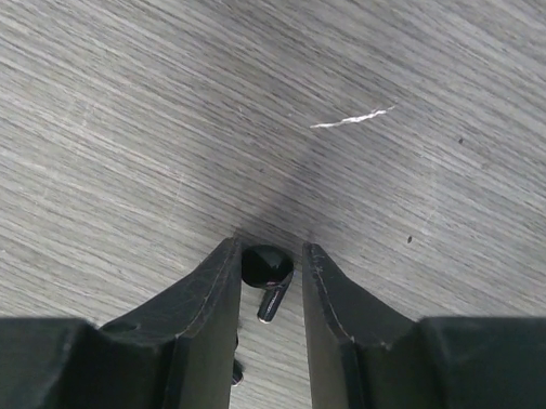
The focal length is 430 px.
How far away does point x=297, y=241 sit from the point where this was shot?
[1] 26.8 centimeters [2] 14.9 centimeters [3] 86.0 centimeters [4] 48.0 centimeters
[2]
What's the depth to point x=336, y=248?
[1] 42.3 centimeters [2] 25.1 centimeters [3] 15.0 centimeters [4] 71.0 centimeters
[3]
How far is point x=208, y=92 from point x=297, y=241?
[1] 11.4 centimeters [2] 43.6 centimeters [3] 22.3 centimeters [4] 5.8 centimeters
[4]
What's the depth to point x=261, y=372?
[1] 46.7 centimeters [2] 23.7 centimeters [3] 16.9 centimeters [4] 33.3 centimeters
[3]
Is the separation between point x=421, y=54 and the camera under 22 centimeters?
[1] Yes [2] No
[1]
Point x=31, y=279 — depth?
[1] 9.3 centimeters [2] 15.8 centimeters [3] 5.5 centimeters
[2]
